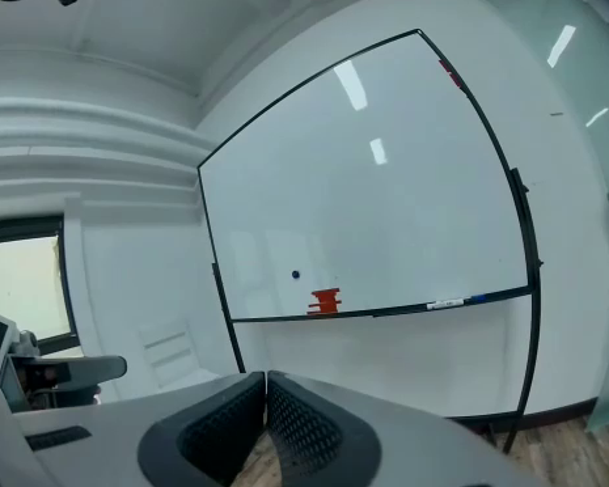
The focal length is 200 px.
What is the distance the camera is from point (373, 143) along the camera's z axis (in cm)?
62.2

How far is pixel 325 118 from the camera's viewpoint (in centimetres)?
69.5

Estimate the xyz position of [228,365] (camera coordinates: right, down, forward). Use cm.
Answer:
(-62.0, 103.7, 139.8)

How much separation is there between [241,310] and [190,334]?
2.354ft

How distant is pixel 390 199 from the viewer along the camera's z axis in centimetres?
60.3

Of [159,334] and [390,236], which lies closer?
[390,236]

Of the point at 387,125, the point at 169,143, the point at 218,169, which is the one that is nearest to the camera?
the point at 387,125

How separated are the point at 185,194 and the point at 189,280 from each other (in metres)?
0.774

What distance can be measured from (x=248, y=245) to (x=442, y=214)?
0.731 metres

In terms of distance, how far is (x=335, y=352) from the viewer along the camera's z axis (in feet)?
3.290

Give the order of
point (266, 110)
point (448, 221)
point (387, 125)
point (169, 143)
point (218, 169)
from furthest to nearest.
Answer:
1. point (169, 143)
2. point (218, 169)
3. point (266, 110)
4. point (387, 125)
5. point (448, 221)

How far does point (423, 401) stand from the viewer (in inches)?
30.13

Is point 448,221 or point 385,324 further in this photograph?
point 385,324

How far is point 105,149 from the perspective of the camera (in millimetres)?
831

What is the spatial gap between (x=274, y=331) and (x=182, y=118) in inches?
84.22

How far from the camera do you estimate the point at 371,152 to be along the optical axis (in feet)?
2.056

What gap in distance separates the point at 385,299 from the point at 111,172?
71.00 inches

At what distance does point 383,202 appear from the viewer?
24.15 inches

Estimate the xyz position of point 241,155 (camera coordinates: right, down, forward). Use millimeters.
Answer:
(-282, -426, 884)

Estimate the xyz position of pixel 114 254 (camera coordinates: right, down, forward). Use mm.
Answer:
(-1218, 30, 935)

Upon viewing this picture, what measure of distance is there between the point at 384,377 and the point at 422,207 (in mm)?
841

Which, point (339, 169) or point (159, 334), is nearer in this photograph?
point (339, 169)

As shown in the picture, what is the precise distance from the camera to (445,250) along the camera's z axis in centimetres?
53.1
